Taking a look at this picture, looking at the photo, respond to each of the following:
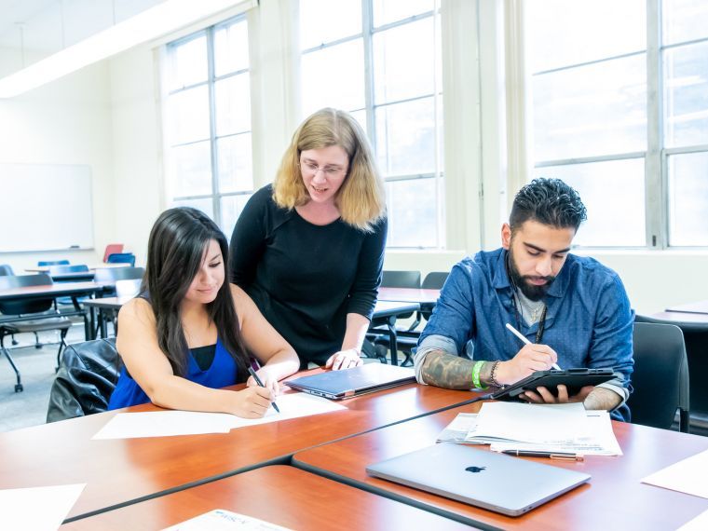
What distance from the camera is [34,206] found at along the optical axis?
32.2ft

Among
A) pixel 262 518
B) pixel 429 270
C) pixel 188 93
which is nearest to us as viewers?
pixel 262 518

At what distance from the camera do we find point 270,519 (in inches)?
36.9

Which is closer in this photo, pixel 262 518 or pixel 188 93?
pixel 262 518

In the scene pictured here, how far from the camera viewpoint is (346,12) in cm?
700

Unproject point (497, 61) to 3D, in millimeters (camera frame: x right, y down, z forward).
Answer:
(1129, -1596, 5401)

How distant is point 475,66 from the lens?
5.52 meters

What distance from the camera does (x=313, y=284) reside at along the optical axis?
2.19 m

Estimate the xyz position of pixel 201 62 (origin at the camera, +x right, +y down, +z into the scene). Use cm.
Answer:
(-197, -262, 901)

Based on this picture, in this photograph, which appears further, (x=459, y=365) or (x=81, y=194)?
(x=81, y=194)

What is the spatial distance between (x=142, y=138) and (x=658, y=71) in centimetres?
732

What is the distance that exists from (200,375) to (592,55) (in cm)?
436

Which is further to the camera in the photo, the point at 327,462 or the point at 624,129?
the point at 624,129

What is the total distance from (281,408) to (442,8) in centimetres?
492

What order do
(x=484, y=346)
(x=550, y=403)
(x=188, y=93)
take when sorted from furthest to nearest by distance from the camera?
(x=188, y=93)
(x=484, y=346)
(x=550, y=403)

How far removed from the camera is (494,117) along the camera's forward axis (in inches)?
215

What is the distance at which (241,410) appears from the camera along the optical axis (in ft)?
4.89

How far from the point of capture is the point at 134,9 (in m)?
8.19

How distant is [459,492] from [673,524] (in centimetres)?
28

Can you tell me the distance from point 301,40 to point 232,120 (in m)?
1.69

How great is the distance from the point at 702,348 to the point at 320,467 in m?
1.53

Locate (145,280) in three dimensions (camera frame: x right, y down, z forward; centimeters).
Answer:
(-55, 4, 185)

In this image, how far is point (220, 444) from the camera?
1.29m
